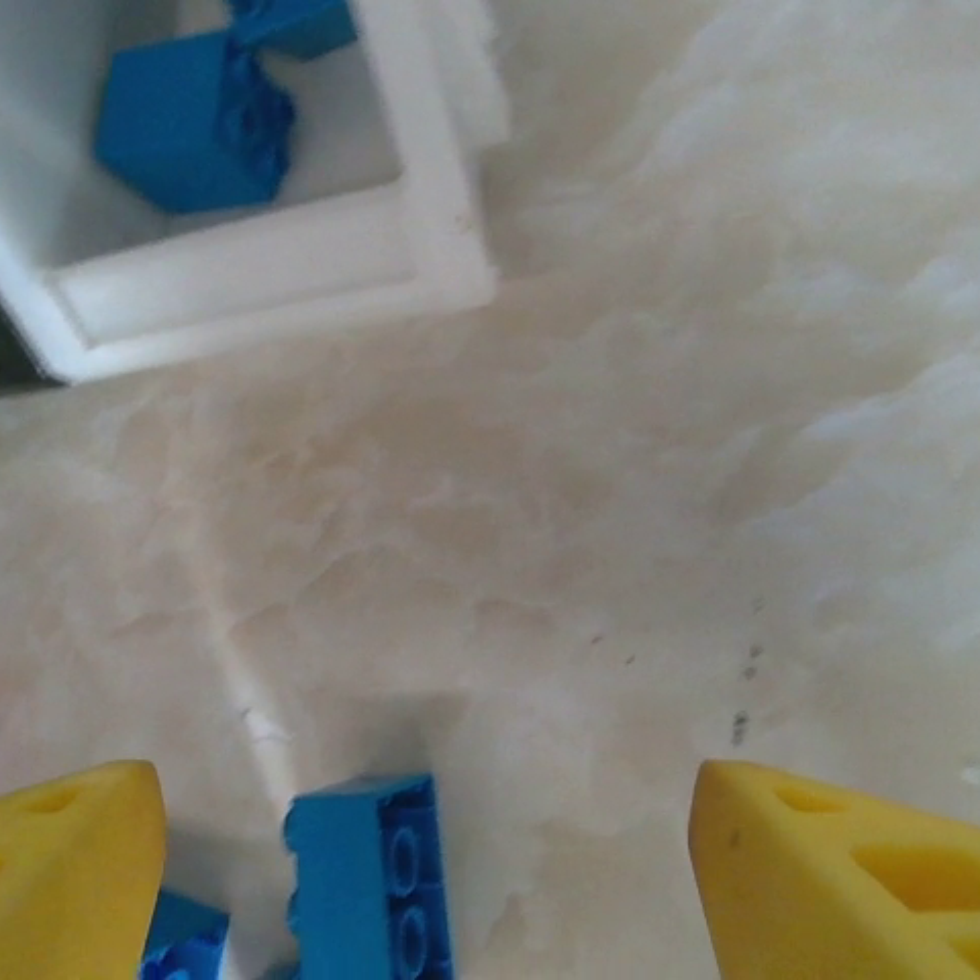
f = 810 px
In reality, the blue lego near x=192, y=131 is 5.3 cm wide.
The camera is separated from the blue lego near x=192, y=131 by 20.0 cm.
